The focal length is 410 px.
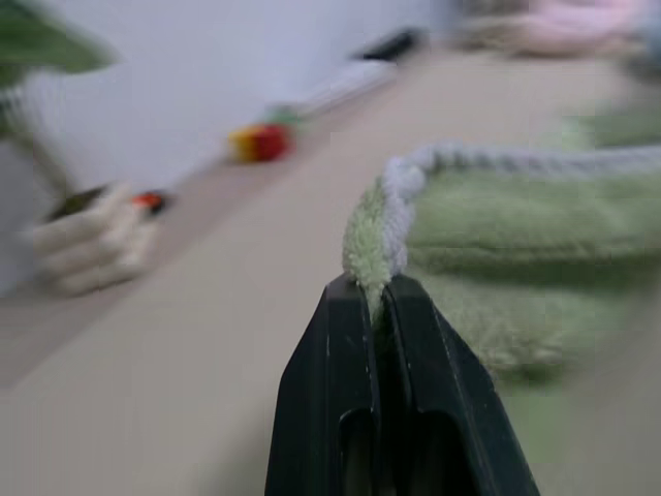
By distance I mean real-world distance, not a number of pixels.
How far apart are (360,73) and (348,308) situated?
0.70m

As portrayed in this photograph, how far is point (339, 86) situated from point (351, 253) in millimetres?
661

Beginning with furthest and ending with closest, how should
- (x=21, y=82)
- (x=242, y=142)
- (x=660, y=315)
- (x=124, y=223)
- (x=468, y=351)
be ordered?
(x=242, y=142) > (x=124, y=223) > (x=21, y=82) > (x=660, y=315) > (x=468, y=351)

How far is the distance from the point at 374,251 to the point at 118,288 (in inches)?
15.38

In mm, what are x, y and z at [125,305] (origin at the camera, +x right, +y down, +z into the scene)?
(-189, 52, 373)

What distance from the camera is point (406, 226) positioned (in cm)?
9.6

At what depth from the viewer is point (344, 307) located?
7.5 cm

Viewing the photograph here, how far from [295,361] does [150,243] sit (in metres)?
0.43

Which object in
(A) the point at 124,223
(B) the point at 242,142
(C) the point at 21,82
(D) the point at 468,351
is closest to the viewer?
(D) the point at 468,351

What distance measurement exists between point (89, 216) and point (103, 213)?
0.043 feet

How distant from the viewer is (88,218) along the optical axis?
0.38 meters

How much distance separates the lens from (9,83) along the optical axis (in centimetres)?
31.8

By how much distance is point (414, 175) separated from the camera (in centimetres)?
9.8

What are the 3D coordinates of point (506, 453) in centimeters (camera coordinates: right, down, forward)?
(2.4, 2.8, 5.6)

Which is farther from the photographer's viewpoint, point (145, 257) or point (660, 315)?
point (145, 257)

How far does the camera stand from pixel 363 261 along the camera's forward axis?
8.5cm

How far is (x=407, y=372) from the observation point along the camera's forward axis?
0.208ft

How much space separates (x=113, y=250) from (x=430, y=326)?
0.40 metres

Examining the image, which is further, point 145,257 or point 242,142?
point 242,142

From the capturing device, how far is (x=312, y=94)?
26.61 inches

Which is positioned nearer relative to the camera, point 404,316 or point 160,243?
point 404,316

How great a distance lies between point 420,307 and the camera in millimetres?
74

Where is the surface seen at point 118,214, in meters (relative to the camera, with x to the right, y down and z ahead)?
(-0.216, -0.035, 0.411)
